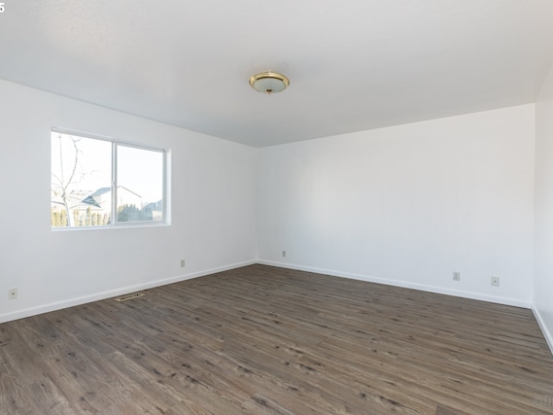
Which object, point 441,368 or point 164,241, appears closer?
point 441,368

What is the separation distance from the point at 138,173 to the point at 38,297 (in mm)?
1980

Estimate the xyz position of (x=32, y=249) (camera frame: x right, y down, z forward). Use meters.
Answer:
(-2.72, 0.47, 3.05)

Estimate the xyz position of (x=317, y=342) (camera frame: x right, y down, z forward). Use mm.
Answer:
(375, 1247, 2578)

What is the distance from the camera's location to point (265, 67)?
256 cm

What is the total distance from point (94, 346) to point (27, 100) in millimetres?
2707

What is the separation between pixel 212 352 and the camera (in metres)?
2.37

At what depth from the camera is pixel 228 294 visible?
394 cm

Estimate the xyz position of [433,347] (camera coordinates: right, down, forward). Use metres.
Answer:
(1.40, 1.25, 2.51)

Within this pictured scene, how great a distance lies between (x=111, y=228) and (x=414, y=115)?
4.48 meters

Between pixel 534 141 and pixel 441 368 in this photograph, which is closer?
pixel 441 368

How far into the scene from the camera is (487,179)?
3766mm

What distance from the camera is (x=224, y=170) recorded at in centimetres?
541

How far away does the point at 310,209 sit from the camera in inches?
212

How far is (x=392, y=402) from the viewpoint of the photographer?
1.78 meters

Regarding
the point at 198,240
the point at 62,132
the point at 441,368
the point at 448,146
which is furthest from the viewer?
the point at 198,240

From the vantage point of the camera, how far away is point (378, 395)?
72.9 inches

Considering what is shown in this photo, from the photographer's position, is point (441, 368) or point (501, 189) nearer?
point (441, 368)

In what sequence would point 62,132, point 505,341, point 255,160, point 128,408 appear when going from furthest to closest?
point 255,160, point 62,132, point 505,341, point 128,408

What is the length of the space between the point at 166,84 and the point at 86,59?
0.72 metres

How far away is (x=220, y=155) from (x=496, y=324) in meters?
4.70

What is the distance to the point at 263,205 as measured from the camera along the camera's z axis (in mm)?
6082

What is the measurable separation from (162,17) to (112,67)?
3.27 ft
